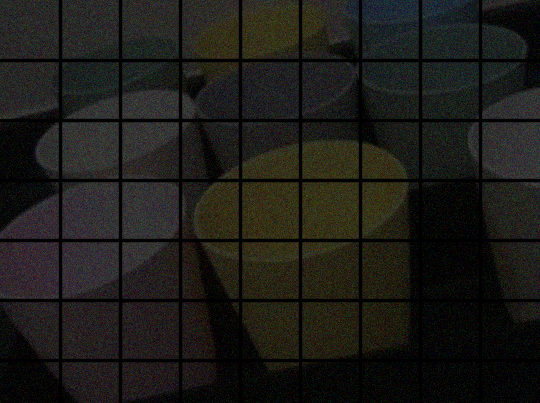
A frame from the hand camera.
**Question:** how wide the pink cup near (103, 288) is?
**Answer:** ~6.8 cm

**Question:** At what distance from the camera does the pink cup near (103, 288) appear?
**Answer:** ~24.6 cm

